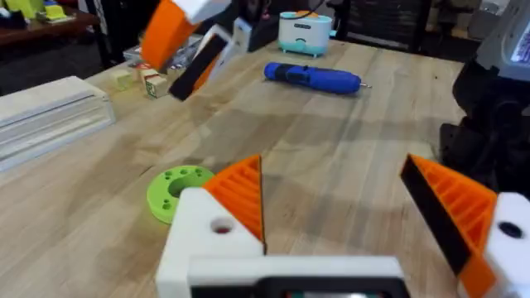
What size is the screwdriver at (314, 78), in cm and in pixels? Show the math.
Actual size ≈ 20.7 cm
Opposite edges: (263, 71), (361, 85)
Size in the image = √((361 − 263)² + (85 − 71)²) = 99 px
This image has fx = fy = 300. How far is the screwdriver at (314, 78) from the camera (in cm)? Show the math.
Depth = focal length × actual size / size in the image = 300 × 20.7 / 99 = 62.7 cm
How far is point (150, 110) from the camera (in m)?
0.549
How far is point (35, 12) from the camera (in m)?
1.272
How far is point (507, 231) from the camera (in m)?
0.112
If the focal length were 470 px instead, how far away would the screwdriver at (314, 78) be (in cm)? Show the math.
Depth = focal length × actual size / size in the image = 470 × 20.7 / 99 = 98.3 cm
